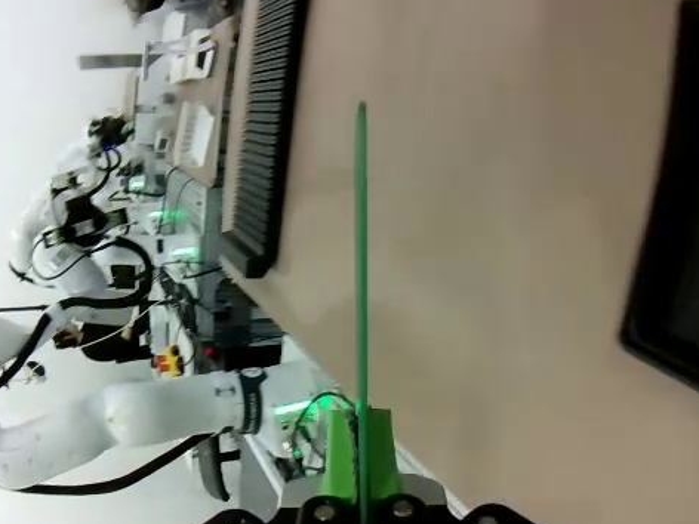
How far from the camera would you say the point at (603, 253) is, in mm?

Around 296 millimeters.

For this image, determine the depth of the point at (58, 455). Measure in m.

Maybe 0.757 meters.

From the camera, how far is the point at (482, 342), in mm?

Approximately 393 millimeters.

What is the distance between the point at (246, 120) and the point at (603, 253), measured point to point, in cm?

Roughly 68.7 centimeters.

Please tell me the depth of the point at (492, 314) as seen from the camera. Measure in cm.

38.3 centimeters or so.

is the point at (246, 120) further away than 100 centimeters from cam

No.

